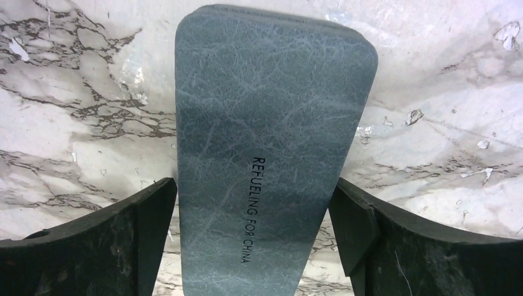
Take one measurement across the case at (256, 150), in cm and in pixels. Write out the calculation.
Real size ≈ 6.4 cm
Edge pixels: (177, 150), (348, 150)
Size in pixels = 348 − 177 = 171 px
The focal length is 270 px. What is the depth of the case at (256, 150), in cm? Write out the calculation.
Depth = focal length × real size ÷ size in pixels = 270 × 6.4 ÷ 171 = 10.1 cm
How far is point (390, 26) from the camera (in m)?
0.108
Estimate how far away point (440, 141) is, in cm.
13.5
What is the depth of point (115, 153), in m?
0.147
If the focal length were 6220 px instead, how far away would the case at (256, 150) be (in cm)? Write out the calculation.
Depth = focal length × real size ÷ size in pixels = 6220 × 6.4 ÷ 171 = 232.8 cm
